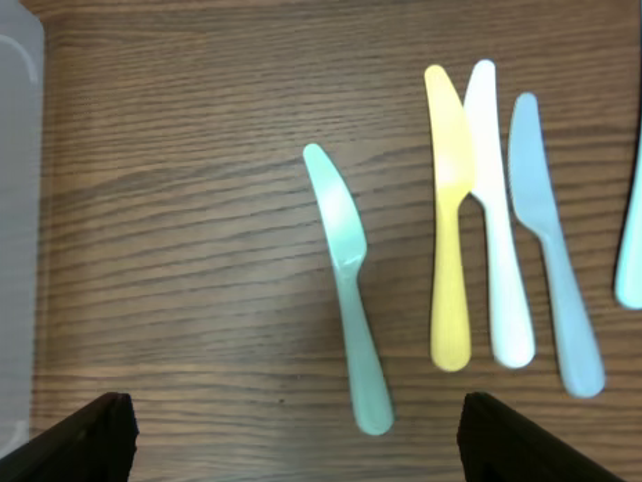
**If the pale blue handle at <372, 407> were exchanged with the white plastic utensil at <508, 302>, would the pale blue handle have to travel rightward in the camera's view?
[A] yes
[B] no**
A

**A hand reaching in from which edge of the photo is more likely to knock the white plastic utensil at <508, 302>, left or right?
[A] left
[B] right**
B

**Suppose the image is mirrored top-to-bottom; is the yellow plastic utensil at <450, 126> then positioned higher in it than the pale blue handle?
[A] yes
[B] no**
B

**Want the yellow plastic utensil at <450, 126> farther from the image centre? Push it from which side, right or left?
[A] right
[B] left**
B

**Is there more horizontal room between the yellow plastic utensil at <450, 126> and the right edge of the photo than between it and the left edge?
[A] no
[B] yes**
A

